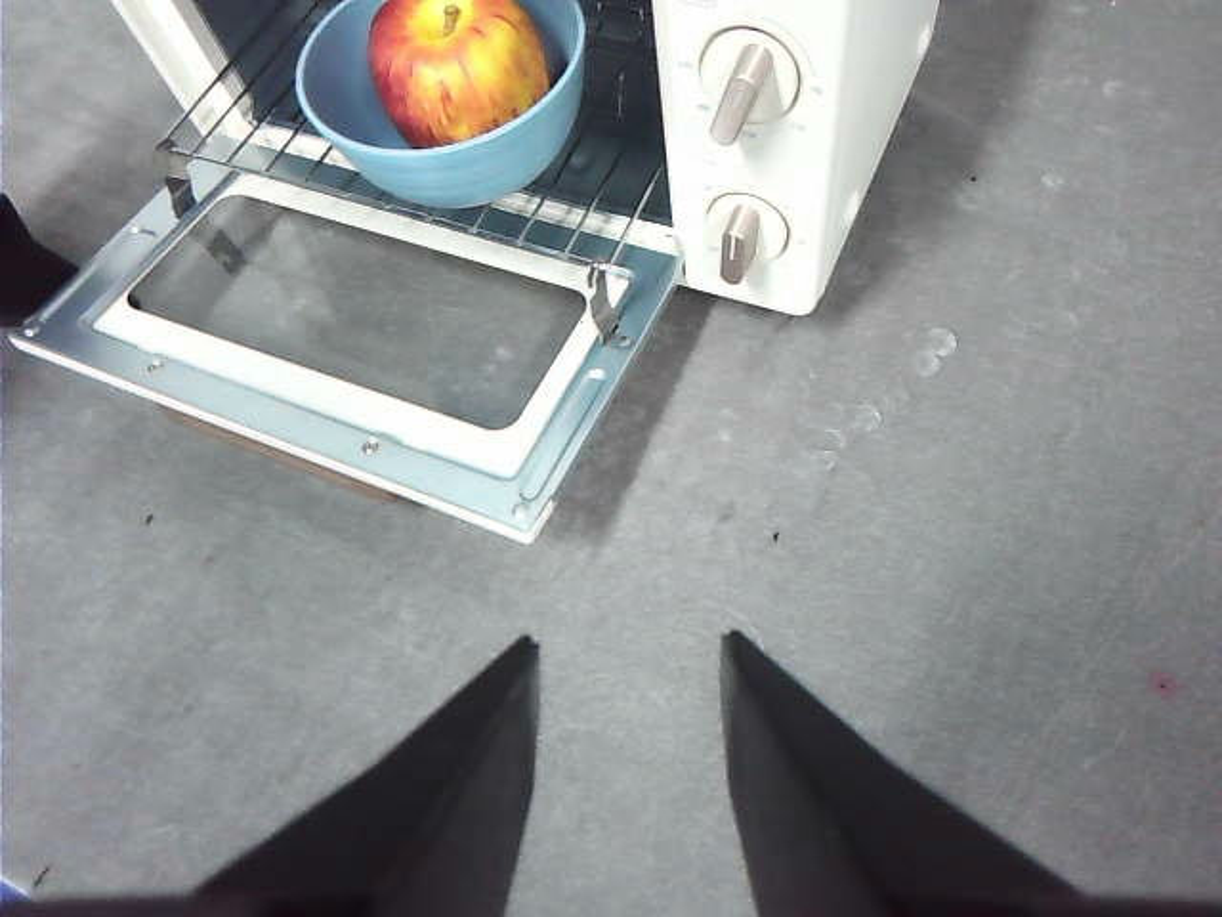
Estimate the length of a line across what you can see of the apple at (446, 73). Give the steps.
Real span: about 7.1 cm
Opposite edges: (373, 73), (548, 73)
Span in pixels = 548 - 373 = 175 px
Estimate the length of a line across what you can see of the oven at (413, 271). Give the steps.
Real span: about 37.3 cm
Opposite edges: (81, 271), (831, 271)
Span in pixels = 831 - 81 = 750 px
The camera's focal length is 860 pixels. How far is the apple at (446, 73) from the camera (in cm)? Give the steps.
Distance from the camera = focal length * real span / span in pixels = 860 * 7.1 / 175 = 34.9 cm
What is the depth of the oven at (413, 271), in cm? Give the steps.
Distance from the camera = focal length * real span / span in pixels = 860 * 37.3 / 750 = 42.8 cm
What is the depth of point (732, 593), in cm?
37.2
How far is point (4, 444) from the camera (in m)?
0.450
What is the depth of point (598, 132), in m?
0.462
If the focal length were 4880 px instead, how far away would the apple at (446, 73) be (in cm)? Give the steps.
Distance from the camera = focal length * real span / span in pixels = 4880 * 7.1 / 175 = 198.0 cm
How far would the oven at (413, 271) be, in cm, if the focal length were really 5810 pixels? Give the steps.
Distance from the camera = focal length * real span / span in pixels = 5810 * 37.3 / 750 = 289.0 cm
